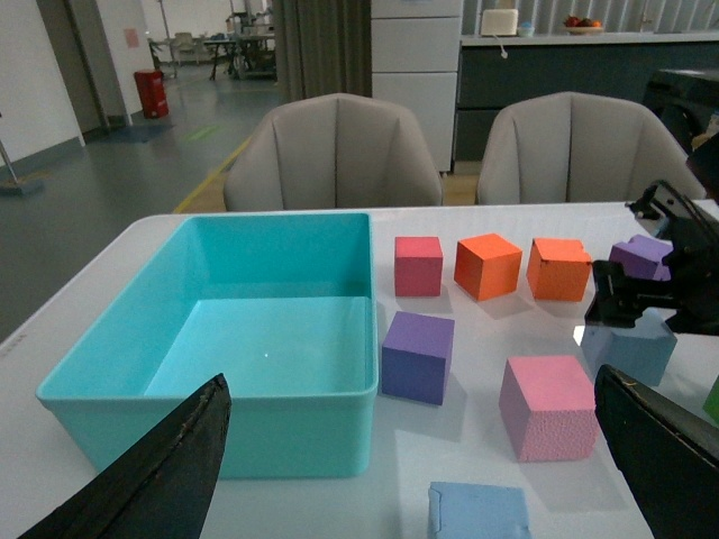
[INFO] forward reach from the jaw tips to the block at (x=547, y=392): 17.8 cm
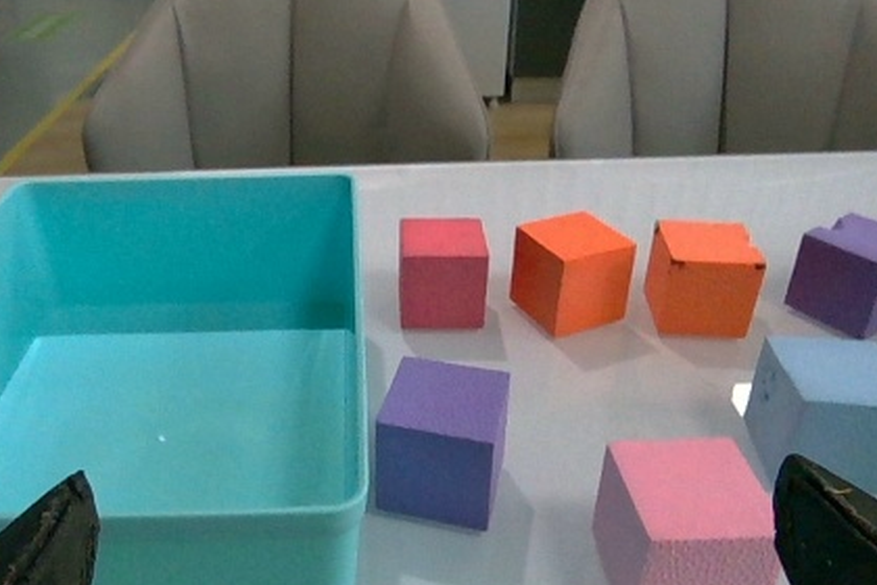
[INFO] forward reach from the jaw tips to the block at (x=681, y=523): 17.0 cm
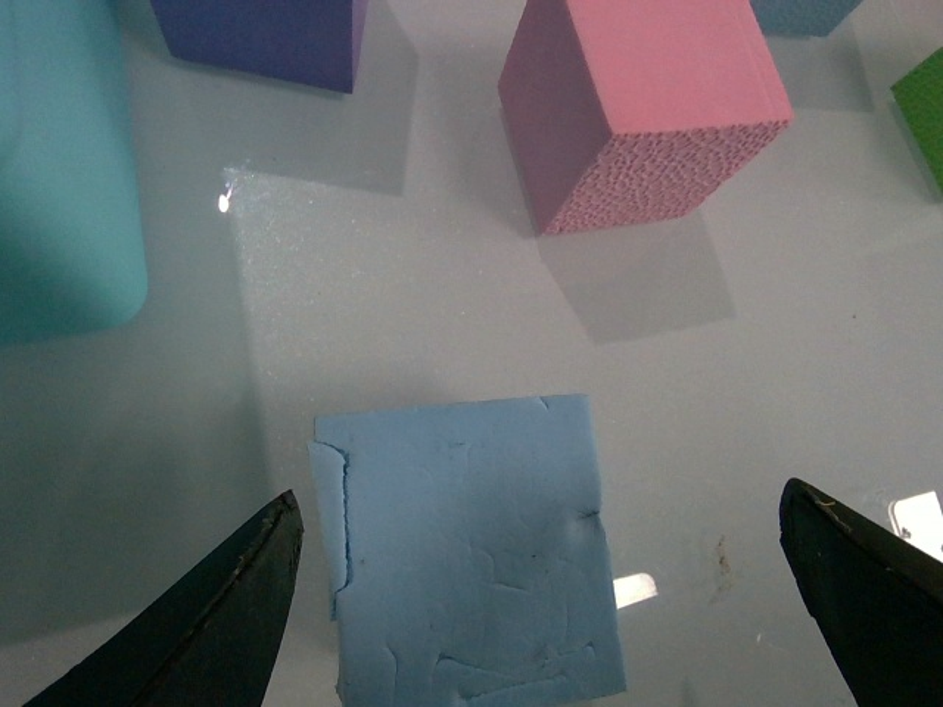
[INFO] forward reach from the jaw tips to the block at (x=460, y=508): 0.8 cm
